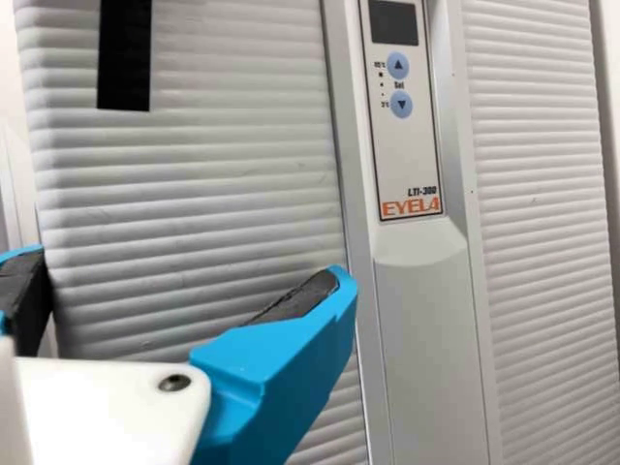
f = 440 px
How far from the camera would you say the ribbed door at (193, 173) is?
17.0 centimeters
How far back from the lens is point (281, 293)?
18.3 centimeters
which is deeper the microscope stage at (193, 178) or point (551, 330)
no microscope stage in this image
